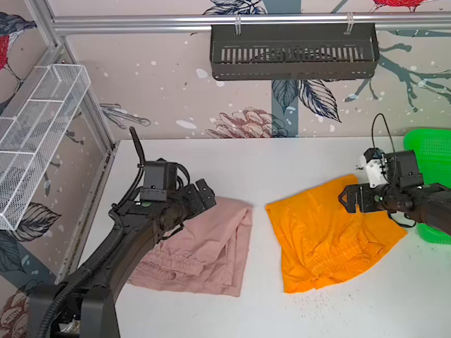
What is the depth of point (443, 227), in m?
0.640
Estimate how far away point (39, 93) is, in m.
0.863
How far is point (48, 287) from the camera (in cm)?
45.6
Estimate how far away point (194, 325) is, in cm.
87.6
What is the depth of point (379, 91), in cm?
114.3
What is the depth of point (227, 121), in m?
1.221
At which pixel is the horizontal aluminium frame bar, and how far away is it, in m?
(64, 23), 0.929 m
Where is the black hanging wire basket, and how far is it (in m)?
(251, 55), 1.076 m
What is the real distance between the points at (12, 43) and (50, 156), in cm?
28.7
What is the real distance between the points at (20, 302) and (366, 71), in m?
0.964
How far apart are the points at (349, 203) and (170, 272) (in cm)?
46.1
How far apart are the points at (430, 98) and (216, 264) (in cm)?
80.3
